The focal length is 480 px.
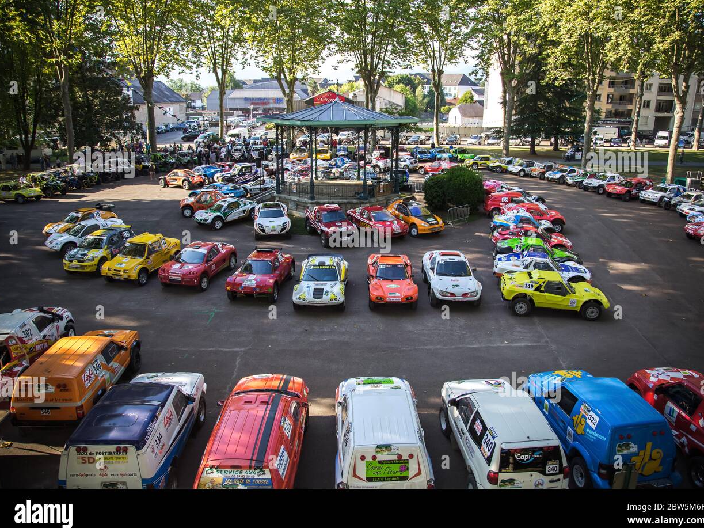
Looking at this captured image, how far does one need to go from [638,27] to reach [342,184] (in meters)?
21.3

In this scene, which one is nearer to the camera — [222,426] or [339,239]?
[222,426]

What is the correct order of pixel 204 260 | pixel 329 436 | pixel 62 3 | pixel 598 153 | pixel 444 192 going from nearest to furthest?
pixel 329 436
pixel 204 260
pixel 444 192
pixel 62 3
pixel 598 153

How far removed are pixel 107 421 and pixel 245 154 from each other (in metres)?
41.8

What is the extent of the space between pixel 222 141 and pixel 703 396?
153 feet

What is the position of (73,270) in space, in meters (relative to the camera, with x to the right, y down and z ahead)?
(-10.49, 0.24, 18.42)

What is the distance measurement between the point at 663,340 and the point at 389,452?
10.8m

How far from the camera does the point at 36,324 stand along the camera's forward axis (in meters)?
11.8

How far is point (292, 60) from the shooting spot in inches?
1710

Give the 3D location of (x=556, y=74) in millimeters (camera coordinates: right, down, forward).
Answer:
(17776, -16420, 41744)

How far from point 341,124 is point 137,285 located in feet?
44.8

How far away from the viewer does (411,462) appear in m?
7.03

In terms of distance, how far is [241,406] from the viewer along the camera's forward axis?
27.0 ft

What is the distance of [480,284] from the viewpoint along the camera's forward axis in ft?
56.1

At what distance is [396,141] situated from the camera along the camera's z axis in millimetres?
28364

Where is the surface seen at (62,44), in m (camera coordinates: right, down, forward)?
(-20.94, -15.87, 35.44)

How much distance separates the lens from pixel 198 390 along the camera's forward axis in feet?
32.0

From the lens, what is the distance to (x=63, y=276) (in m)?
18.7

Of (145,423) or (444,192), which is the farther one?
(444,192)

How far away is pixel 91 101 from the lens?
151 feet

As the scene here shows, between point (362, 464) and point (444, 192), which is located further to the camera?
point (444, 192)

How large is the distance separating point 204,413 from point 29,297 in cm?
1056

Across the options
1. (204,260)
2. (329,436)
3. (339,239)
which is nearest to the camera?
(329,436)
